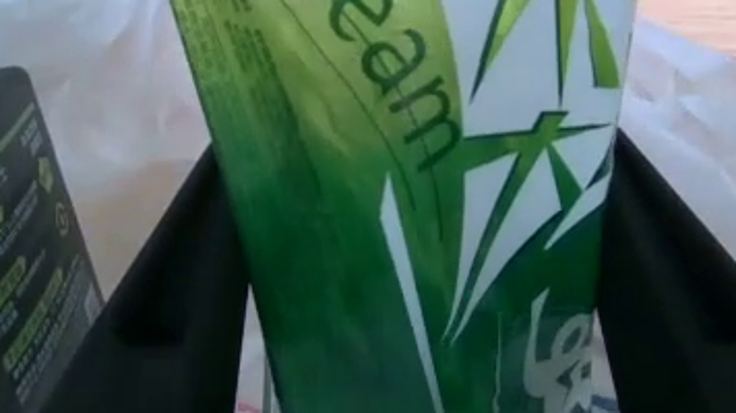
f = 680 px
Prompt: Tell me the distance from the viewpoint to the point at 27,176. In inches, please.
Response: 5.7

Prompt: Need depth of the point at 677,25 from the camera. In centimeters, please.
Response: 37.2

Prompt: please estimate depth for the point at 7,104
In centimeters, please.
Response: 13.9

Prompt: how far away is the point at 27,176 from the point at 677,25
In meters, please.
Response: 0.347

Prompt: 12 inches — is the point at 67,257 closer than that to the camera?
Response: Yes.

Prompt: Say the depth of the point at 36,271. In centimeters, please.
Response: 14.3

